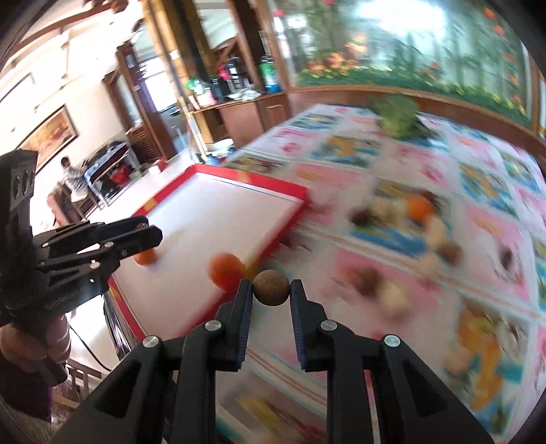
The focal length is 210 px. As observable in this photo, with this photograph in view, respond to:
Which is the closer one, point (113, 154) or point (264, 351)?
point (264, 351)

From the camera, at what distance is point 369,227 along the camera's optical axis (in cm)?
22.1

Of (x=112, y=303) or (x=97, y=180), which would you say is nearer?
(x=112, y=303)

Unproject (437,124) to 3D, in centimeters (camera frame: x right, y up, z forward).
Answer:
(43.2, 27.6, 36.3)

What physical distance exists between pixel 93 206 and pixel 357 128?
4155 mm

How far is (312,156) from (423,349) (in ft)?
1.139

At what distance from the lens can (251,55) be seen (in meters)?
1.150

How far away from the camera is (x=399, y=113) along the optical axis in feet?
1.050

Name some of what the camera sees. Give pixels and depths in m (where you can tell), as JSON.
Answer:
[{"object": "round brown fruit", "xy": [271, 287], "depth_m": 0.115}, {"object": "patterned tablecloth", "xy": [494, 222]}]

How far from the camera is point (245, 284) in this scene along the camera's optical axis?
111 mm

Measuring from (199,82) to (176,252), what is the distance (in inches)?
74.97

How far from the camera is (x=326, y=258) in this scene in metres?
0.209

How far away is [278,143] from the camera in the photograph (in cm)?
44.2

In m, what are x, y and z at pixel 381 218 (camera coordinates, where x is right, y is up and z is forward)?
(0.130, 0.015, 0.224)

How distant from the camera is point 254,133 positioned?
1511 millimetres

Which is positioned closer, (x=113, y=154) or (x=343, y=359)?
(x=343, y=359)

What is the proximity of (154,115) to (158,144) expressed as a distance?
53.8cm

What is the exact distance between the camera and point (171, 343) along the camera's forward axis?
69 millimetres
